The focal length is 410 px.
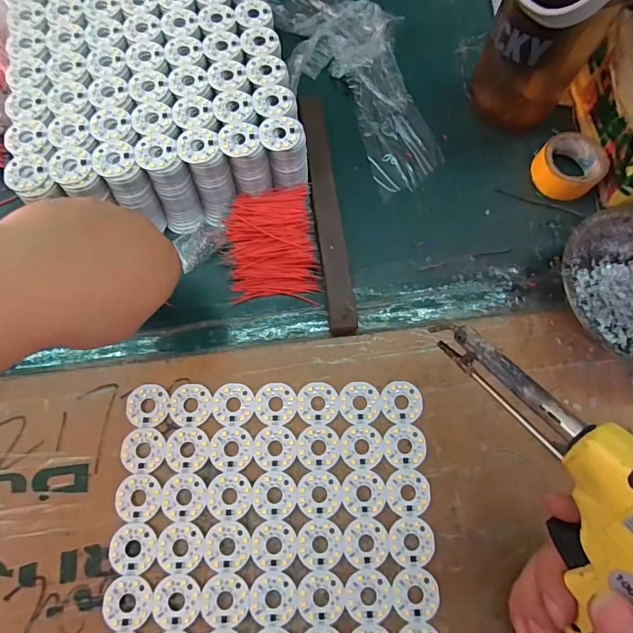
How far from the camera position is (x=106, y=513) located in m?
0.280

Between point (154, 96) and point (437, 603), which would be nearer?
point (437, 603)

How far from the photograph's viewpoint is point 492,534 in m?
0.285

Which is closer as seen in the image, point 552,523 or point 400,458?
point 552,523

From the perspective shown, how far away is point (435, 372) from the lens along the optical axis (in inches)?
12.40

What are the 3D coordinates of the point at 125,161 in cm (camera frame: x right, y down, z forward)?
(-14.0, -11.4, 30.3)

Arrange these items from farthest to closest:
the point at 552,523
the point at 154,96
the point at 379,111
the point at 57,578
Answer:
1. the point at 379,111
2. the point at 154,96
3. the point at 57,578
4. the point at 552,523

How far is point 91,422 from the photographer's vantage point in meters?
0.298

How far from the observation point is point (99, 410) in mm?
300

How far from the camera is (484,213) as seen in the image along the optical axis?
14.12 inches

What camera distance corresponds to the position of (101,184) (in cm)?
30.8

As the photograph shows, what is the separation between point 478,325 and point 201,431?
225 millimetres

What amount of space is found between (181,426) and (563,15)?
374 mm

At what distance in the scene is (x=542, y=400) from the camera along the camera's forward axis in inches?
8.63

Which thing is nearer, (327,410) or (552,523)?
(552,523)

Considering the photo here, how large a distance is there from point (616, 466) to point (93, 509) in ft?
1.013

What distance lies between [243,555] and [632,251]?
0.379 metres

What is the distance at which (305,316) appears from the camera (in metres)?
0.329

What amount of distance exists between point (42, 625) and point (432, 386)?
0.301 meters

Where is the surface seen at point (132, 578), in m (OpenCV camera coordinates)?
(-0.119, 0.170, 0.268)

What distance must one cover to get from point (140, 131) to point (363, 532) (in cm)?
33.1

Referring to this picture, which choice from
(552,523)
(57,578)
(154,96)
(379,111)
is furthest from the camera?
(379,111)

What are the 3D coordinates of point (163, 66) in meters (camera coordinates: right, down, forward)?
(-0.122, -0.199, 0.330)
